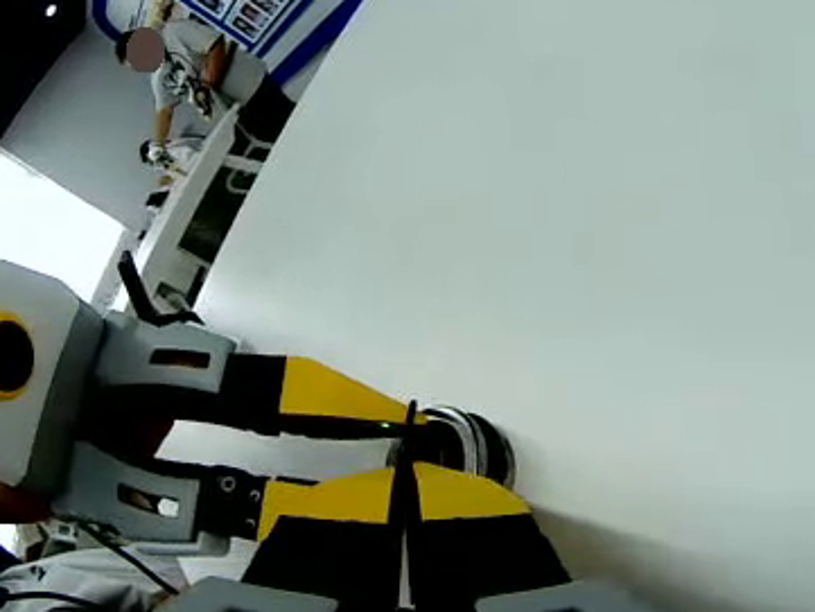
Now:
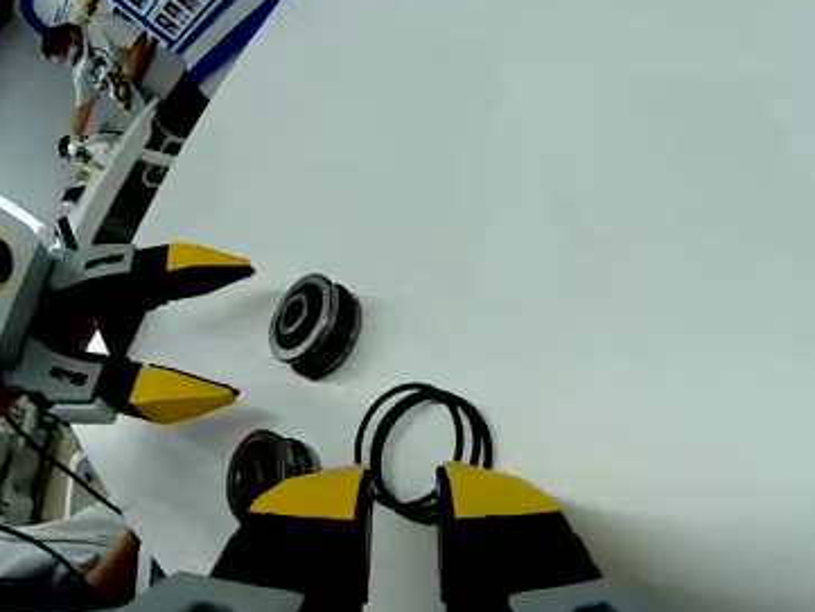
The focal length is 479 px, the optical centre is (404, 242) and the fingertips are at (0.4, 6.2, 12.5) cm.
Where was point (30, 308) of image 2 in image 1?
[68, 413]
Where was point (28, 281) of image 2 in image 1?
[58, 382]
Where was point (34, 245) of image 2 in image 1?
[70, 318]
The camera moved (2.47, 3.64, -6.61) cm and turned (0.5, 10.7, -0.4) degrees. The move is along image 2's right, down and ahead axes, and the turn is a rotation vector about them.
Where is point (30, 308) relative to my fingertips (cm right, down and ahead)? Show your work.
Match in image 1: (68, 413)
Lens distortion: too large to triangulate
Estimated depth ≈ 20.1 cm
Right of the camera ≈ -20.4 cm
Down from the camera ≈ 3.6 cm
From the fingertips = (right, down, depth) - fingertips = (-20.4, 3.6, 20.1) - (0.4, 6.2, 12.5) = (-20.8, -2.6, 7.6) cm
Between the fingers? no
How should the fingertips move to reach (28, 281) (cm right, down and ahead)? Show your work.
Match in image 1: (58, 382)
Lens distortion: too large to triangulate
Estimated depth ≈ 19.6 cm
Right of the camera ≈ -20.0 cm
Down from the camera ≈ 2.1 cm
From the fingertips = (right, down, depth) - fingertips = (-20.0, 2.1, 19.6) - (0.4, 6.2, 12.5) = (-20.4, -4.1, 7.1) cm
Between the fingers? no
